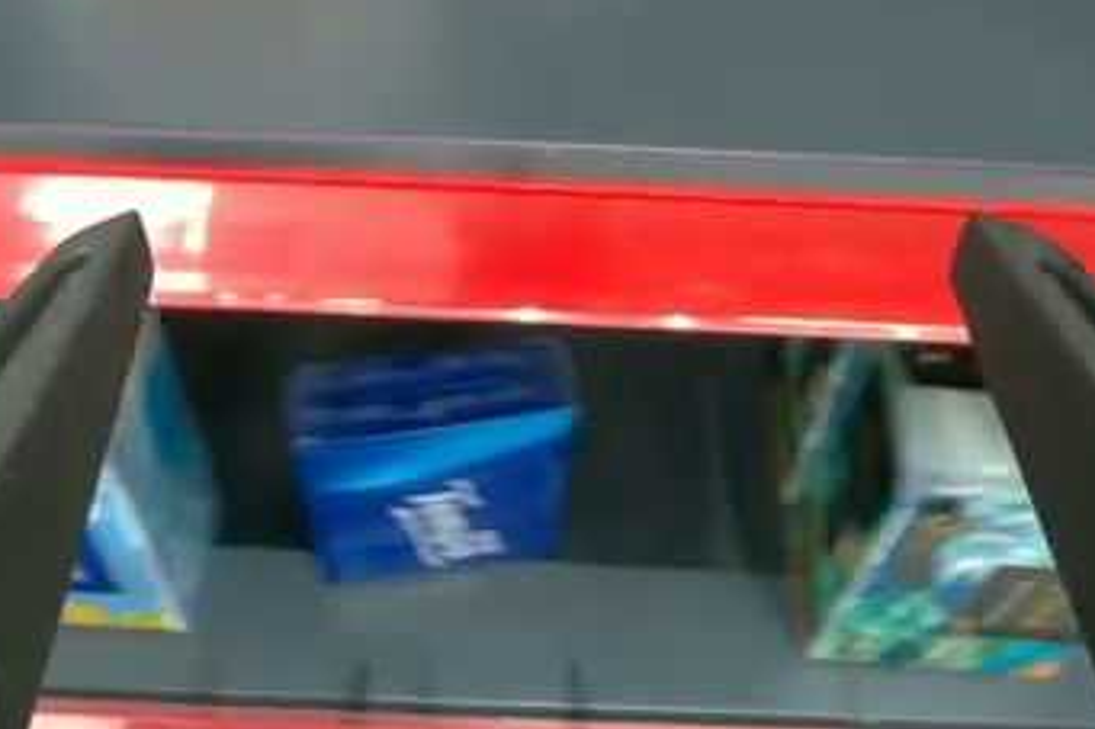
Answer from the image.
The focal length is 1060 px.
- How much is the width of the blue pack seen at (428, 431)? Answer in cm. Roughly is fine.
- 14 cm
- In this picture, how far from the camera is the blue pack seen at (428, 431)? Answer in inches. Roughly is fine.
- 20 in
